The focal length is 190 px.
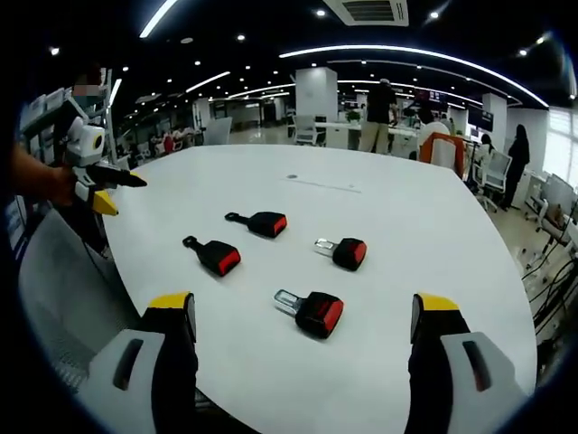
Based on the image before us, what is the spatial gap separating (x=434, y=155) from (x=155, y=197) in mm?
2621

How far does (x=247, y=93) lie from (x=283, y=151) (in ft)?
19.57

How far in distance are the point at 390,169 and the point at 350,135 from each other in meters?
2.41

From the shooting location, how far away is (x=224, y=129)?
1556mm

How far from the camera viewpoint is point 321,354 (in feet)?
0.57

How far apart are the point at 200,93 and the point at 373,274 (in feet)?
23.06

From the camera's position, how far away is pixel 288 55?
3671mm

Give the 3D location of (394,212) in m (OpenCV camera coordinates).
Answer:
(0.260, 0.003, 0.453)

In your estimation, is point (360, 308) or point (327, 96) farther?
point (327, 96)

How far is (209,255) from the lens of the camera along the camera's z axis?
0.29 m

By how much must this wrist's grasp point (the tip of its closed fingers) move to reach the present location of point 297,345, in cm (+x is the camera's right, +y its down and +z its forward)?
(-0.1, 9.7, 6.1)

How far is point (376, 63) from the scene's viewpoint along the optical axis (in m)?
3.64

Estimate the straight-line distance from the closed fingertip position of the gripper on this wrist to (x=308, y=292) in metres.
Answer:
0.15

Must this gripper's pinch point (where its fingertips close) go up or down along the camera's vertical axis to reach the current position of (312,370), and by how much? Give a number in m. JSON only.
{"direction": "down", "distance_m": 0.113}

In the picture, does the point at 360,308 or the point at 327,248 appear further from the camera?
the point at 327,248

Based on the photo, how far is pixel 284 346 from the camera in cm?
18.6

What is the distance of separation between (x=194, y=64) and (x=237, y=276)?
214.93 inches

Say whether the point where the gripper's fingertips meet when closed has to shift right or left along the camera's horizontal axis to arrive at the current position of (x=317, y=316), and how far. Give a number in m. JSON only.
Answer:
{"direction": "right", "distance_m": 0.022}

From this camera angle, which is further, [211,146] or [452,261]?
[211,146]

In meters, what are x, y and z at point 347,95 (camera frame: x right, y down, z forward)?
(1.715, -3.818, 5.266)

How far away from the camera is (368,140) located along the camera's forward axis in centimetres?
260.4

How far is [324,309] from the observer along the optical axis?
0.20 m

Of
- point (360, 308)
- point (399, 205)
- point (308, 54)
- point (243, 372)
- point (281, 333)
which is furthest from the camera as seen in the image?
point (308, 54)

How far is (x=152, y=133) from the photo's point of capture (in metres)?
4.22

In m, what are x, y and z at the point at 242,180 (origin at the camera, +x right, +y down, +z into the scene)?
(-0.202, -0.121, 0.709)

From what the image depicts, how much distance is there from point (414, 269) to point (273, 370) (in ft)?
0.90

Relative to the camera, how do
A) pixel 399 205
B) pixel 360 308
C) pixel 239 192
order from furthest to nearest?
pixel 239 192 → pixel 399 205 → pixel 360 308
